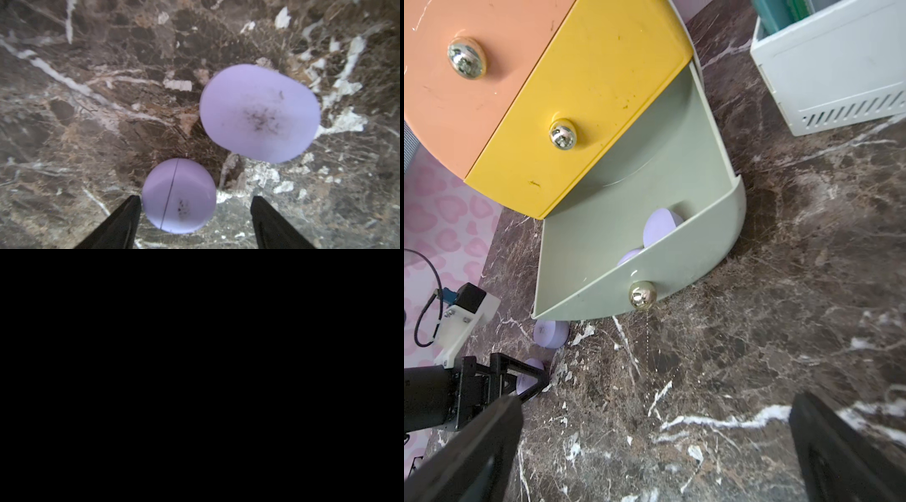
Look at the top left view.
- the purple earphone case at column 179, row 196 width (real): 4.8 cm
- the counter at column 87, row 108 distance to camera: 9.3 cm
